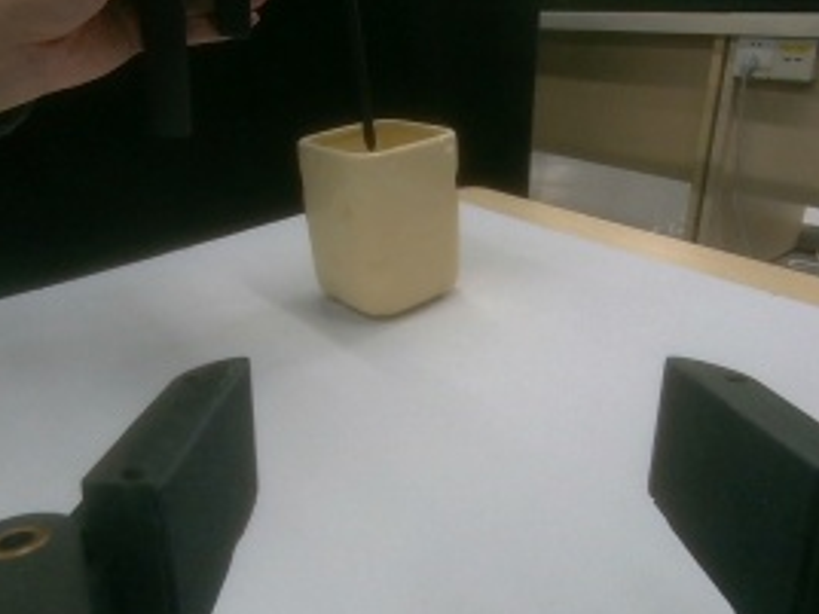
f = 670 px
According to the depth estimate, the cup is 40 centimeters from the camera.
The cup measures 10 centimeters across.
